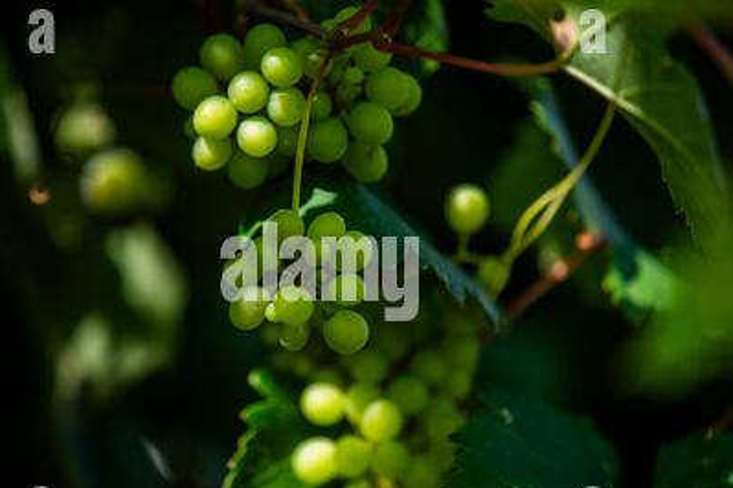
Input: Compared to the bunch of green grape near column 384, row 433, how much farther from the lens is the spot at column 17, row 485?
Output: 0.170 m
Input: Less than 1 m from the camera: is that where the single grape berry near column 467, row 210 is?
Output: Yes
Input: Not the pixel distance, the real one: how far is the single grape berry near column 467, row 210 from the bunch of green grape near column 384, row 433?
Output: 0.069 m
